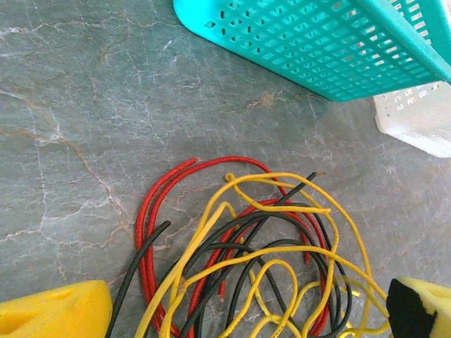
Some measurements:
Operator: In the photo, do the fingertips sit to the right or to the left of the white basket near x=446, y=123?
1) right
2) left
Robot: 2
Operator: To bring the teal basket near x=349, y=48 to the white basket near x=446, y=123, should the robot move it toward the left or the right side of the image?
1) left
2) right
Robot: 2
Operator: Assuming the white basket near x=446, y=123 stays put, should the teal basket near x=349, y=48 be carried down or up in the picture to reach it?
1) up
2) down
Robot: 2
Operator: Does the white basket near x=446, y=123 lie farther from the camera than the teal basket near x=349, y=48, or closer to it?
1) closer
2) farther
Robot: 2
